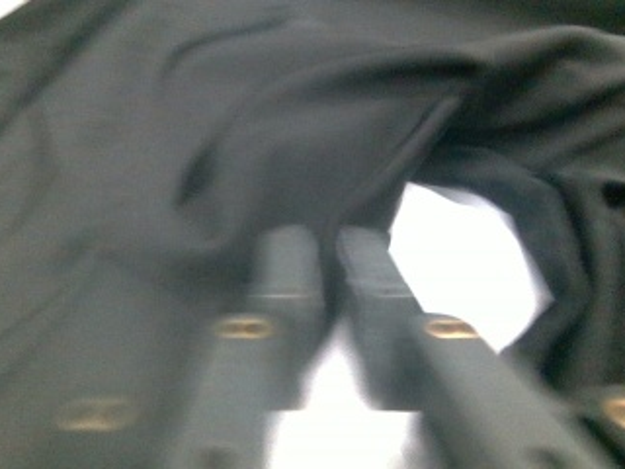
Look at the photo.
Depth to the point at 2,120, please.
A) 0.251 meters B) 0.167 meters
B
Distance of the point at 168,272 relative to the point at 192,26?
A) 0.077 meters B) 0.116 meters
B
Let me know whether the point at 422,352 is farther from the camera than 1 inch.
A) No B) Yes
B
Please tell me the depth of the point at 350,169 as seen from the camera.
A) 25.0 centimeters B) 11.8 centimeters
B
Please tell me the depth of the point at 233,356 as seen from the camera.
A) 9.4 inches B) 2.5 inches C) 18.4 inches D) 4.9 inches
B
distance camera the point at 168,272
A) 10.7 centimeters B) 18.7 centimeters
A
